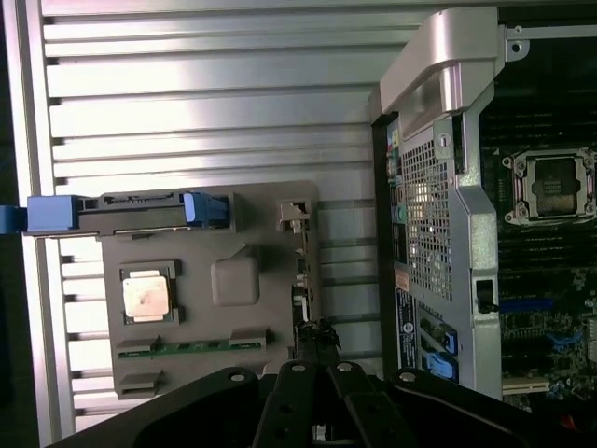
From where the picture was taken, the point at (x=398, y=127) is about 32.9 cm away.
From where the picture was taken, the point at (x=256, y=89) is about 37.4 cm away.
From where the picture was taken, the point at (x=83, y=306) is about 37.7 cm away.
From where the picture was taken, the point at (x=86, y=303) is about 37.7 cm away.
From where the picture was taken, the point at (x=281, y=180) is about 37.8 cm away.
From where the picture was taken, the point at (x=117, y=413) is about 38.4 cm away.
